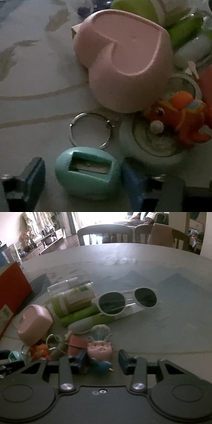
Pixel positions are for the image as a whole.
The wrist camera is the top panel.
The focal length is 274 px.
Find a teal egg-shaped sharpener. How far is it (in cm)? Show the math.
Position in the image: (87, 174)
Edges: (84, 198), (91, 147)
Size in pixels = √((91 − 84)² + (198 − 147)²) = 51 px
Actual size ≈ 3.0 cm
Distance = focal length × actual size ÷ size in pixels = 274 × 3.0 ÷ 51 = 16.1 cm
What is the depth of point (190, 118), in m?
0.162
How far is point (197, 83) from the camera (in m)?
0.200
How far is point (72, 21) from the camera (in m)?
0.253
